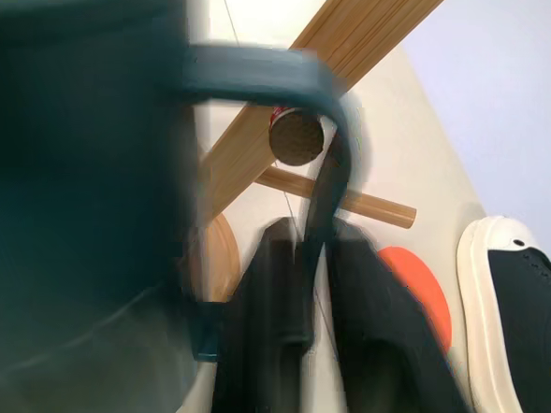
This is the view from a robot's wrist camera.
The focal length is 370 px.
What is the Euclidean distance between the surface at (x=422, y=7) and the surface at (x=357, y=32)?
=> 0.7 inches.
How much is the distance from the surface at (x=483, y=300) to the surface at (x=74, y=60)?
A) 17.1 inches B) 9.7 inches
=> A) 17.1 inches
What's the camera's distance to the surface at (x=74, y=60)?
A) 0.8 inches B) 0.4 inches C) 0.2 inches D) 1.8 inches
=> D) 1.8 inches
Along the viewing direction, how far away is the surface at (x=422, y=7)?
A) 2.5 inches B) 1.1 inches C) 1.7 inches D) 3.7 inches
=> D) 3.7 inches
How far off is the surface at (x=483, y=300) from whoever took this picture?
A) 15.2 inches B) 8.3 inches
=> A) 15.2 inches
Along the camera's optical axis, how much farther is the surface at (x=488, y=403) than the surface at (x=28, y=150)?
A) 11.4 inches B) 33.7 inches C) 19.6 inches
=> A) 11.4 inches
the surface at (x=470, y=335) or the surface at (x=357, y=32) nearer to camera
A) the surface at (x=357, y=32) B) the surface at (x=470, y=335)
=> A) the surface at (x=357, y=32)
